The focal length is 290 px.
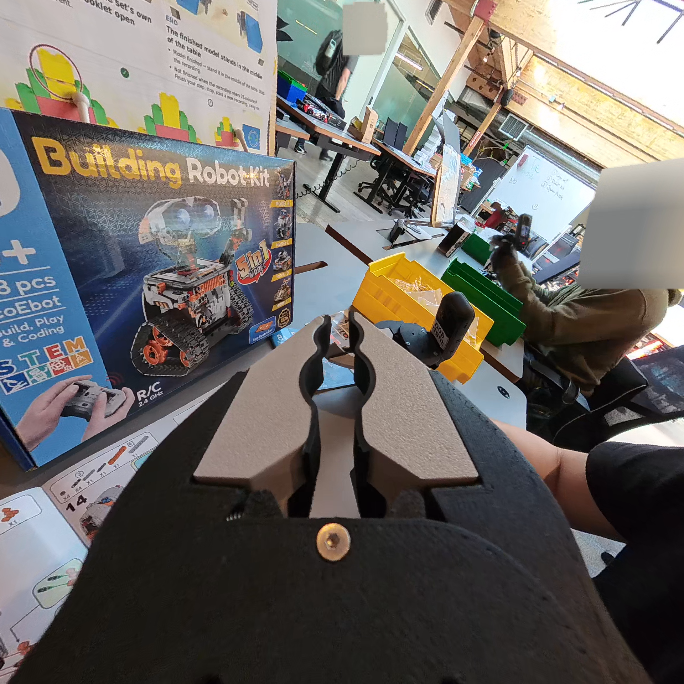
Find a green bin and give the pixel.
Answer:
(481, 296)

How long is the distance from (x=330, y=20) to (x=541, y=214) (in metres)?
4.09

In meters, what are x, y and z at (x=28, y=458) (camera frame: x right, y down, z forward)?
(-0.224, 0.083, 0.206)

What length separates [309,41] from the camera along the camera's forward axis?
13.350 feet

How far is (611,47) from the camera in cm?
392.4

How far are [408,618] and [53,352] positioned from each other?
263 millimetres

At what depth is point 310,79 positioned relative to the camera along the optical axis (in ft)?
14.39

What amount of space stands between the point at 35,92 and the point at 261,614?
345 millimetres

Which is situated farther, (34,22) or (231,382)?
(34,22)

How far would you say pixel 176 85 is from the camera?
27.8 cm

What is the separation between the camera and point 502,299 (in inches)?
38.89

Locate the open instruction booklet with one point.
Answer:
(37, 537)

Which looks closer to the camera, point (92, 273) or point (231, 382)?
point (231, 382)

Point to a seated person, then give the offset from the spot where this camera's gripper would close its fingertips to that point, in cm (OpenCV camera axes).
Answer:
[573, 333], offset (75.7, -1.4, 78.4)

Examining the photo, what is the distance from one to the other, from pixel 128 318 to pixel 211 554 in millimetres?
246

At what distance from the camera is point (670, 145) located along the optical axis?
4.58 metres

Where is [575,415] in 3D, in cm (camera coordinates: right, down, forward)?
(85.6, 27.0, 105.3)

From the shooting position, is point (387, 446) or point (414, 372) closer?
point (387, 446)

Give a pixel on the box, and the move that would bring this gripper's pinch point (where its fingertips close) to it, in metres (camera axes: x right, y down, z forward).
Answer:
(148, 277), offset (-0.161, -0.039, 0.086)

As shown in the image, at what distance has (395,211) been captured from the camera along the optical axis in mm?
4596

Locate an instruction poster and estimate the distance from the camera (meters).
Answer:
(148, 55), 0.252 meters

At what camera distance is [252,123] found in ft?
1.20
